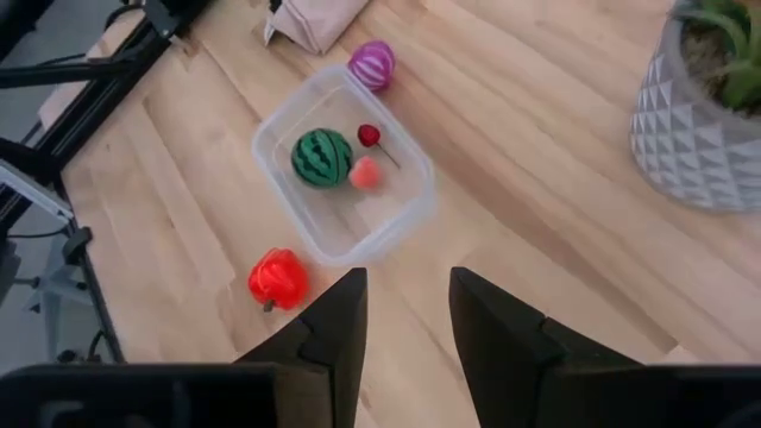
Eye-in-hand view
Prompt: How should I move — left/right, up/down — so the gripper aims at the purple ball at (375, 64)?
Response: left 0.015 metres / up 0.064 metres

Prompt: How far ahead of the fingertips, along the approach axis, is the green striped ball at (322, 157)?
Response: 0.270 metres

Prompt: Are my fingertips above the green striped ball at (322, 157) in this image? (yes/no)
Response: no

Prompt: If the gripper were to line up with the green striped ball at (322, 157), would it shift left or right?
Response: left

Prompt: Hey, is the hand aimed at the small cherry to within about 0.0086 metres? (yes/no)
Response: no

